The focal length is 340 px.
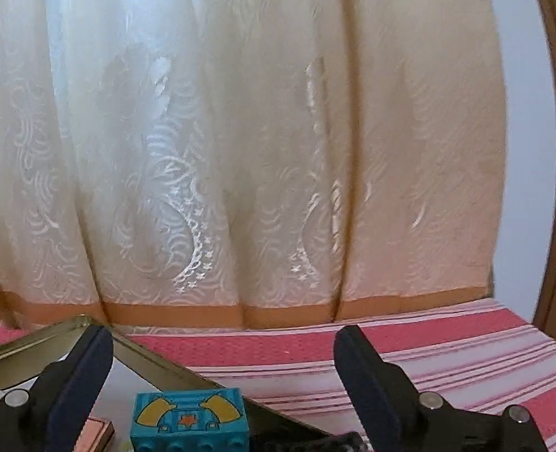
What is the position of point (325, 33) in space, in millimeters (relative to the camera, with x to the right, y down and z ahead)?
(53, -188, 296)

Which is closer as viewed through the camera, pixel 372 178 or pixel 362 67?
pixel 362 67

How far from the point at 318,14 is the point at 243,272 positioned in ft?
0.92

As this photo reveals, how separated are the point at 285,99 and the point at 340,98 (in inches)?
2.18

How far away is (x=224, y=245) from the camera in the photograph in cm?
33.9

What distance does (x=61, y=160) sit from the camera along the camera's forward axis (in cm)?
29.0

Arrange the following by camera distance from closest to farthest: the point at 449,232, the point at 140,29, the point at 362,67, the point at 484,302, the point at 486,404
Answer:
the point at 486,404 → the point at 140,29 → the point at 362,67 → the point at 449,232 → the point at 484,302

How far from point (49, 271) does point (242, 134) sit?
25.5 centimetres

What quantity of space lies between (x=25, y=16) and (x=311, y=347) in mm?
467

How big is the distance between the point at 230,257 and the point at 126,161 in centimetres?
14.3

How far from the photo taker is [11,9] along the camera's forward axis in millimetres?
223

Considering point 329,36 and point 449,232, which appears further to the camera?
point 449,232

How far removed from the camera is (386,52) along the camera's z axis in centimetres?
29.7

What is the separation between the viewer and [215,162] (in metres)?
0.32

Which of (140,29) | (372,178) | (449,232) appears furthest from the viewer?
(449,232)

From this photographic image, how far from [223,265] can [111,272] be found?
12.6 centimetres

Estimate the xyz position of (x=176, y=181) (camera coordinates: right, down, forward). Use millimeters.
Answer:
(-94, -42, 308)

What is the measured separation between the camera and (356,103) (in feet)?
1.03

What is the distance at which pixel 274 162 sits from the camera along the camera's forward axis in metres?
0.33

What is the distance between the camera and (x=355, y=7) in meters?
0.28

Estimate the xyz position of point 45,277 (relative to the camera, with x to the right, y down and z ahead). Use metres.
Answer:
(-0.255, 0.056, 0.310)

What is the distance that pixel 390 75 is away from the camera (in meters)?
0.31

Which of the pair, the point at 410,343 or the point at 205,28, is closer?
the point at 205,28
